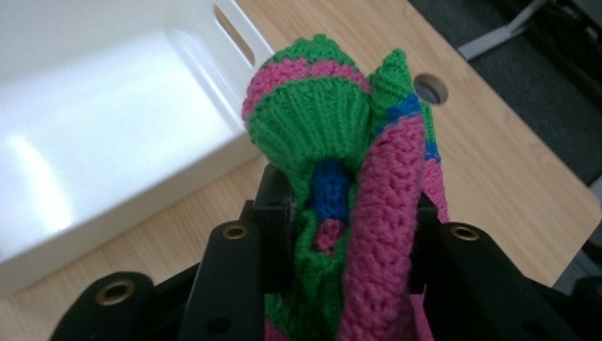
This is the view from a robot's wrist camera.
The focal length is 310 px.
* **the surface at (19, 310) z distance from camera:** 22.8 centimetres.
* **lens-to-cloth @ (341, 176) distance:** 8.6 centimetres.
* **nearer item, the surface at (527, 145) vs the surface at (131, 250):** The surface at (131, 250).
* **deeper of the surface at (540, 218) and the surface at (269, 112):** The surface at (540, 218).
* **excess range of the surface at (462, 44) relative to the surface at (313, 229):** 128.0 centimetres.
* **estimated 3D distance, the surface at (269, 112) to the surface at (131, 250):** 22.9 centimetres.
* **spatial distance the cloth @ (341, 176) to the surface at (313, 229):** 1.6 centimetres.
